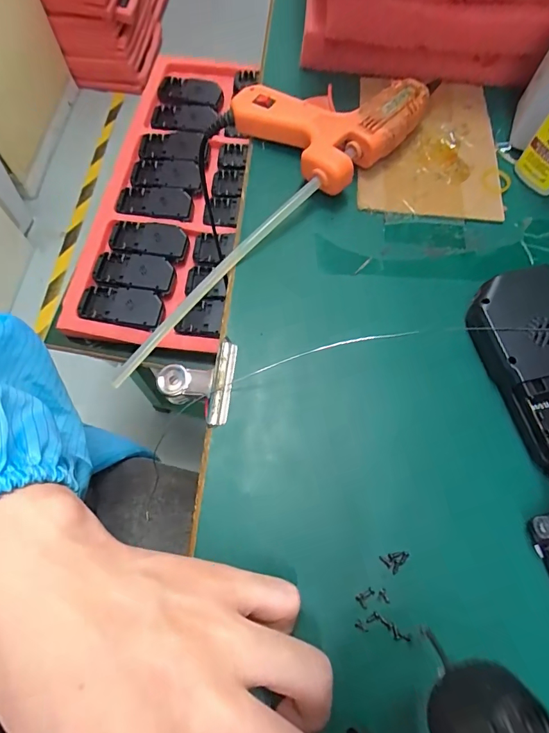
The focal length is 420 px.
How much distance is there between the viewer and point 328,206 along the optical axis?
29.6cm

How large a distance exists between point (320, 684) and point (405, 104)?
33.7 cm

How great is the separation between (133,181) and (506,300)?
0.613 meters

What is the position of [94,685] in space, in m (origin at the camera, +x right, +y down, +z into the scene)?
(-0.061, 0.108, 0.143)

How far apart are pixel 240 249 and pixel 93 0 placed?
1.496m

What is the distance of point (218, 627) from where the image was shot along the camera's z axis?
164 mm

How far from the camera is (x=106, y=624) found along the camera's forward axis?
0.514 feet

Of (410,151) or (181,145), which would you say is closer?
(410,151)

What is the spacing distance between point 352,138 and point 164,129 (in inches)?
21.79

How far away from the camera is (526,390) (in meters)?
0.228

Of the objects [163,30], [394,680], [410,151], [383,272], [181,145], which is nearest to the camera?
[394,680]

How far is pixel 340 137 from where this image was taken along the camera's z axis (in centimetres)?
28.8

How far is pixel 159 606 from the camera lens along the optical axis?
0.543 feet

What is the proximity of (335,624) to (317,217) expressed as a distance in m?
0.244

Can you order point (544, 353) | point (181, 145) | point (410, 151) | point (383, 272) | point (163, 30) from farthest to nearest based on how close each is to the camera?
point (163, 30), point (181, 145), point (410, 151), point (383, 272), point (544, 353)

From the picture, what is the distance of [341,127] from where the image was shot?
0.289 meters

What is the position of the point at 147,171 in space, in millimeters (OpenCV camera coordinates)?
(-206, -317, 689)

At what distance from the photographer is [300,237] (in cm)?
28.7

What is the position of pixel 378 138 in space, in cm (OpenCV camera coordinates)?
(7.0, -15.5, 28.8)

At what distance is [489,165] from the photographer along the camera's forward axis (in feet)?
1.026

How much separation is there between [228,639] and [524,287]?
0.788ft

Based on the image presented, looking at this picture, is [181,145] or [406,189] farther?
[181,145]
